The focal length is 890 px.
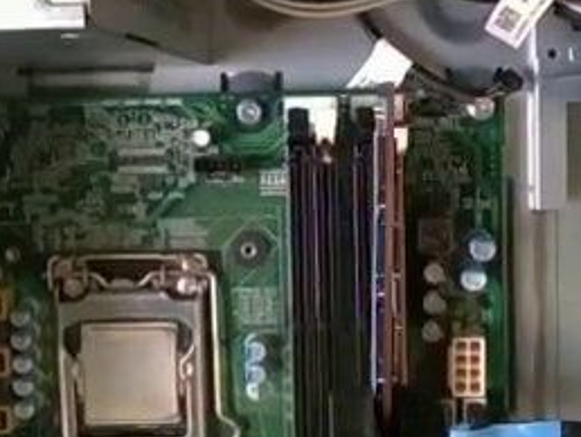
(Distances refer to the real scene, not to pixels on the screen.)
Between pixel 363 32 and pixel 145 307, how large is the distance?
0.111 meters

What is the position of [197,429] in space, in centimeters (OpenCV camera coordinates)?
(-3.0, 6.6, 29.0)

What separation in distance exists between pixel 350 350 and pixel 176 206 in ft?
0.232

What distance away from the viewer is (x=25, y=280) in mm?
287

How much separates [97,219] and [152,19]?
11.0cm

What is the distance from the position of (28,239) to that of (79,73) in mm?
55

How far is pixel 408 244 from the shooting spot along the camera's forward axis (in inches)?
11.07

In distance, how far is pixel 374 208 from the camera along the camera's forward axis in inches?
10.37

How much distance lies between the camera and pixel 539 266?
11.68 inches

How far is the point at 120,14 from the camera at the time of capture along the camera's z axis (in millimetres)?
158

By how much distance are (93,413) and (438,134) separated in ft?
0.459

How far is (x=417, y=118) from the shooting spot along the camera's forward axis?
0.904ft

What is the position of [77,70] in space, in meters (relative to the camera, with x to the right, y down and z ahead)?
(-0.067, -0.047, 0.280)

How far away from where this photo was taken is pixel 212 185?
28.2 centimetres

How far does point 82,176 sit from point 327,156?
7.8 centimetres

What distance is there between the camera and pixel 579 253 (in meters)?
0.298

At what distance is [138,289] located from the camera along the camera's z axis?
0.283 metres

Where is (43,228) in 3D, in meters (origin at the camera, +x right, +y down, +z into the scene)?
(-0.078, 0.003, 0.285)
